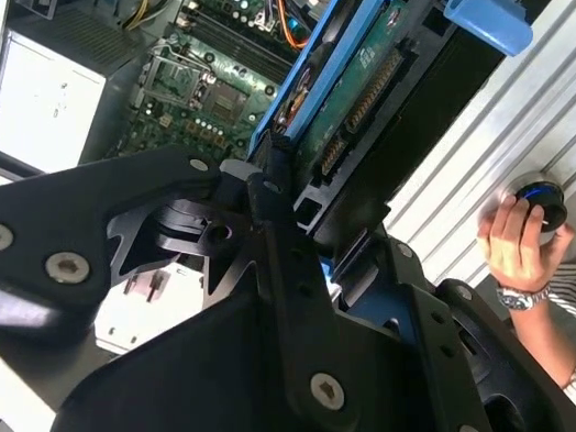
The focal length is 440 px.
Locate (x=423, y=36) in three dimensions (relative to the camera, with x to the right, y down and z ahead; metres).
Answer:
(0.033, -0.044, 0.106)

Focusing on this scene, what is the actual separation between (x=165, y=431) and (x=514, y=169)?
0.593 meters

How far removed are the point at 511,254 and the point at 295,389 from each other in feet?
1.862

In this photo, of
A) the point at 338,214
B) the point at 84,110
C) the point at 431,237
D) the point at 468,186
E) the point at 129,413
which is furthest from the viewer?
the point at 431,237

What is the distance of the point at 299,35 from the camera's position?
1.400 feet

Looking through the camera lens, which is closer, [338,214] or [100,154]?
[338,214]

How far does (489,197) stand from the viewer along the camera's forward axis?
1.902 ft

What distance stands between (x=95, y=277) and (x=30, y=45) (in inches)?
13.72

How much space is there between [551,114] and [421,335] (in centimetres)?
53.5

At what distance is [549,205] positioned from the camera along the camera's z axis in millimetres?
528

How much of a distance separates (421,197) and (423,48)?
0.498m

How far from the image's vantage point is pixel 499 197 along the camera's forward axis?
579 mm

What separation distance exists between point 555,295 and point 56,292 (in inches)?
42.48

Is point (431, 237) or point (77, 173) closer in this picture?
point (77, 173)

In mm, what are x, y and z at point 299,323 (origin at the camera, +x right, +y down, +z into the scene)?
(2, 18, 74)

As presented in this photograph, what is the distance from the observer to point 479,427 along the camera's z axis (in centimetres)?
7.3

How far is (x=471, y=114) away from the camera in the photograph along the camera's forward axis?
0.519m

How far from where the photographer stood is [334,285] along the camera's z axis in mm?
130

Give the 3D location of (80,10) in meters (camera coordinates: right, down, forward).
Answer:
(-0.208, -0.206, 0.425)

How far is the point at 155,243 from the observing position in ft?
0.340

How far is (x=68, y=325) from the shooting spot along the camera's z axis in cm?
6.4

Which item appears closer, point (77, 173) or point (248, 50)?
point (77, 173)

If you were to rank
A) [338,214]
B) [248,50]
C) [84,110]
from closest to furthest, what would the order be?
[338,214]
[84,110]
[248,50]
